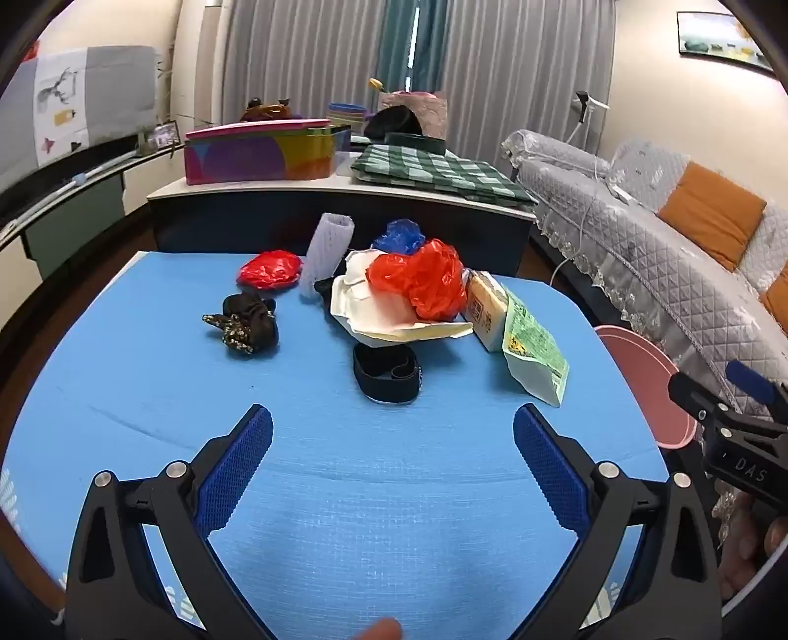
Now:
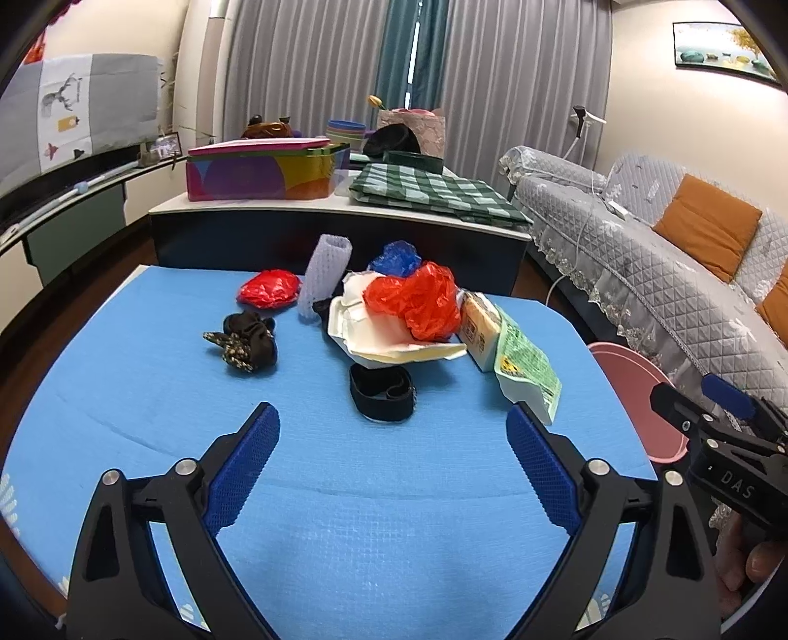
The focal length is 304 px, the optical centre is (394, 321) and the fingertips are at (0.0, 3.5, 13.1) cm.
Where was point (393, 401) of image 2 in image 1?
[398, 381]
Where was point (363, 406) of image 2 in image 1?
[367, 387]
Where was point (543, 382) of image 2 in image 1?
[551, 363]
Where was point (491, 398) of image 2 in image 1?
[499, 378]
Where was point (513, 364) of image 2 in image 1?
[521, 343]
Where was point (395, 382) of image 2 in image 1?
[400, 361]
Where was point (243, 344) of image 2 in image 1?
[243, 325]
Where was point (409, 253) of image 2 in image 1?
[413, 231]
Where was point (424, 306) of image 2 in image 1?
[429, 284]
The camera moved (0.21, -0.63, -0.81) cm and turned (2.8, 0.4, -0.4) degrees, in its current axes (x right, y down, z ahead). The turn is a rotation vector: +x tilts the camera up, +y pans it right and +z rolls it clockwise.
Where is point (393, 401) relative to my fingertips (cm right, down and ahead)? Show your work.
Match in image 1: (398, 381)
Lens distortion: small
With the camera's turn undone = (398, 381) rotated by (-2.8, -0.4, 0.4) degrees = (395, 397)
Disparity in y = 397 - 401 = -4 px, too small to triangulate
Depth ≈ 22.8 cm
Right of the camera ≈ 0.0 cm
Down from the camera ≈ 6.2 cm
From the fingertips = (right, down, depth) - fingertips = (0.0, 6.2, 22.8) - (0.0, 3.5, 13.1) = (0.0, 2.7, 9.7) cm
If I closed now, would that point be between the fingertips? no
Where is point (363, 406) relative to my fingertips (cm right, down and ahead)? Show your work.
Match in image 1: (367, 387)
Lens distortion: small
With the camera's turn undone = (367, 387) rotated by (-2.8, -0.4, 0.4) degrees = (364, 403)
Disparity in y = 403 - 406 = -3 px, too small to triangulate
Depth ≈ 23.5 cm
Right of the camera ≈ -2.5 cm
Down from the camera ≈ 6.8 cm
From the fingertips = (right, down, depth) - fingertips = (-2.5, 6.8, 23.5) - (0.0, 3.5, 13.1) = (-2.5, 3.3, 10.4) cm
If I closed now, would that point be between the fingertips? no
